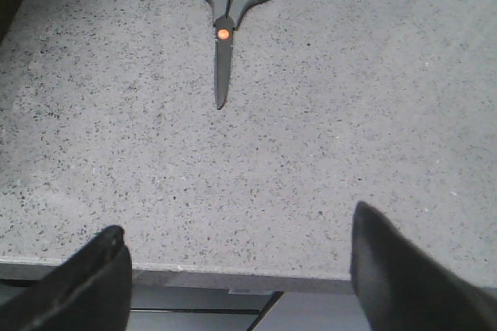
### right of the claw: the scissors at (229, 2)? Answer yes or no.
No.

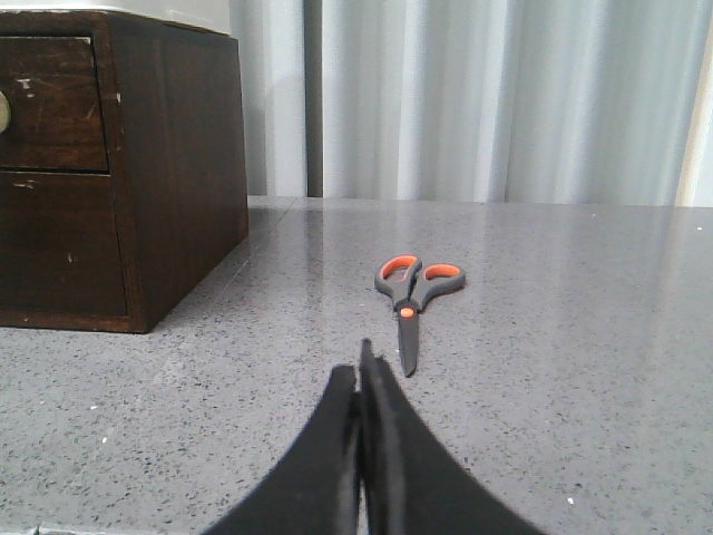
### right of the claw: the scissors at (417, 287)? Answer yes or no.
Yes.

